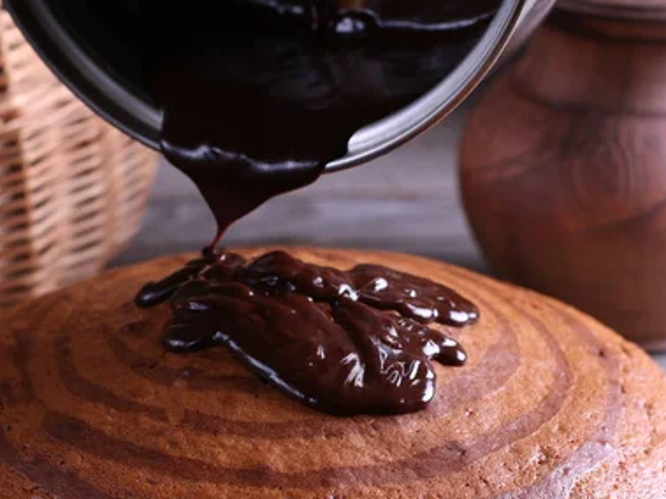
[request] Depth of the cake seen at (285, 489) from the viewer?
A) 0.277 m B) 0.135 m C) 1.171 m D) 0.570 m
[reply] D
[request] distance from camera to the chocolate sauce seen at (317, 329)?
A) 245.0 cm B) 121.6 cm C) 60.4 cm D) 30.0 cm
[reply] C
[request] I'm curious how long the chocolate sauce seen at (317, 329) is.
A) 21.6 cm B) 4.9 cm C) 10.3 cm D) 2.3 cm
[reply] C
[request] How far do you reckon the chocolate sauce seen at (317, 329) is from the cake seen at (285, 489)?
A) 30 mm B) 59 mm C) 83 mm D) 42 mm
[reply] B
